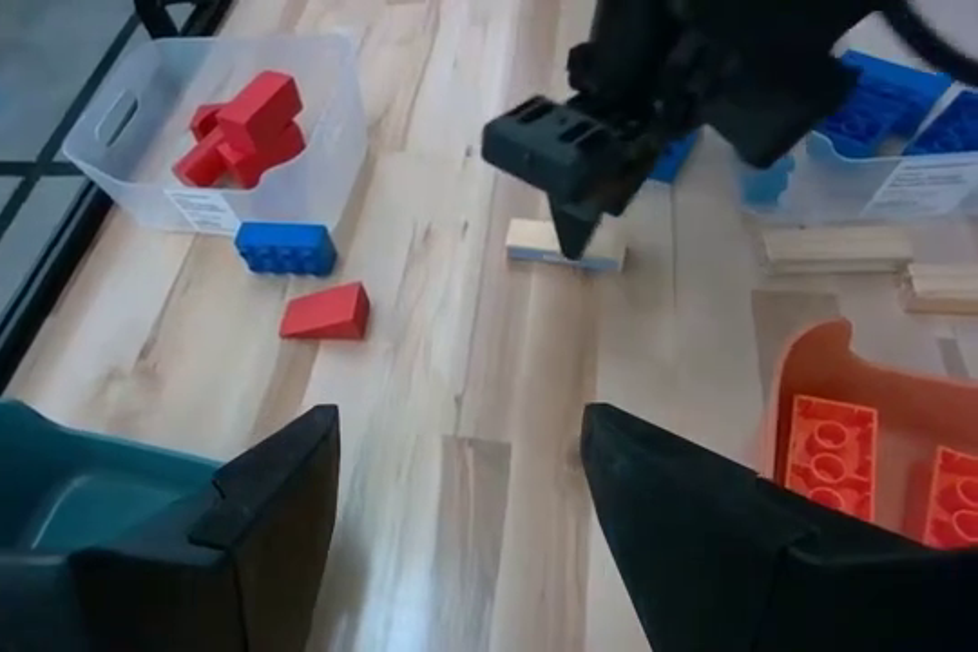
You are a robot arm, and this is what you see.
Query: If this image were projected onto a thin screen and watched from in front of the screen, would the blue brick at column 281, row 247 appear to the right or left of the light-wood block at column 828, row 250?
Result: left
Query: If the camera were pointing due north, would the light-wood block at column 828, row 250 be west or east of the blue brick at column 281, row 247?
Result: east
